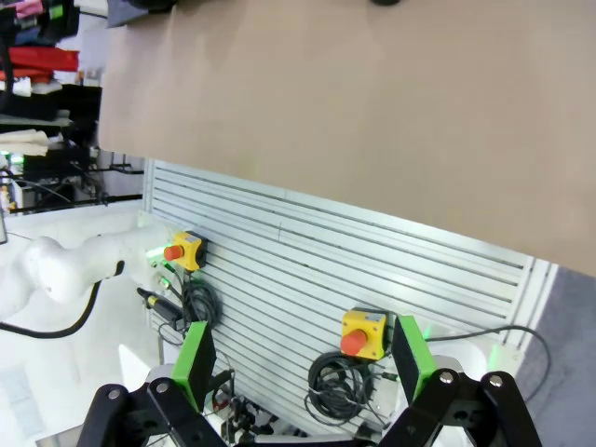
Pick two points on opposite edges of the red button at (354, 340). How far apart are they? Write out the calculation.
Actual span ~ 5.1 cm
Edges: (343, 352), (364, 331)
Span in the image = sqrt((364 - 343)**2 + (352 - 331)**2) = 30 px
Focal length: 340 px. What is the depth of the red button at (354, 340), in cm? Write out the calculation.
Depth = focal length * actual span / span in the image = 340 * 5.1 / 30 = 57.8 cm
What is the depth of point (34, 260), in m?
0.606
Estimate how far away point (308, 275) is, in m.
0.691
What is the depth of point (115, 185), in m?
2.561
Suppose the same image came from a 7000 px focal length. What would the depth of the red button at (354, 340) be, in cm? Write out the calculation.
Depth = focal length * actual span / span in the image = 7000 * 5.1 / 30 = 1190.0 cm
